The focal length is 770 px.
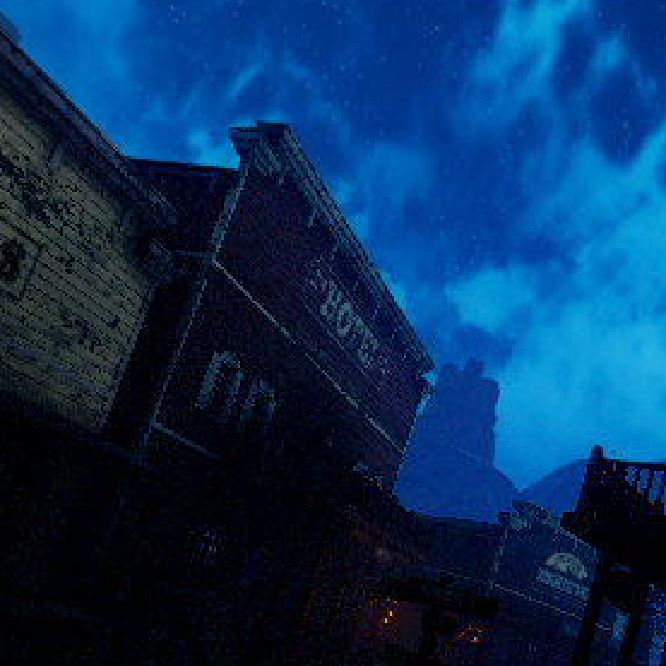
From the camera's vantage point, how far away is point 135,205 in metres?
15.7

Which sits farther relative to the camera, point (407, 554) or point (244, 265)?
point (407, 554)

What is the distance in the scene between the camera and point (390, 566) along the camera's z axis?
22709 millimetres

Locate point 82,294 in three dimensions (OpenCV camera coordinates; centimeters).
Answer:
(-452, -55, 1491)

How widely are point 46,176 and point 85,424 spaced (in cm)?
451

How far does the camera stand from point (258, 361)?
2069cm

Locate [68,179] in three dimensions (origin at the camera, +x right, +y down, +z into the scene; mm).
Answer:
(-4465, -2464, 14340)

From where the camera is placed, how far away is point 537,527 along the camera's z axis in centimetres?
3326

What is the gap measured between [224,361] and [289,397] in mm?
3562

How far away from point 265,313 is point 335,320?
13.5 feet

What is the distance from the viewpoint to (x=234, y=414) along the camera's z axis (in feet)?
65.7

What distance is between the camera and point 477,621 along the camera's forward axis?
1212 inches

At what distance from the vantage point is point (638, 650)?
39235 millimetres

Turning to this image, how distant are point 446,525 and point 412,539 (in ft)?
34.1

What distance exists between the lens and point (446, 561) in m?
33.8

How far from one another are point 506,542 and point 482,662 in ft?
17.3

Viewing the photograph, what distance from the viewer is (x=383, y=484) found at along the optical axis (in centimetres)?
3014

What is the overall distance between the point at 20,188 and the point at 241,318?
711cm

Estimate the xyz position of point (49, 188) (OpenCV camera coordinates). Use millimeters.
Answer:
(-4685, -2246, 14009)
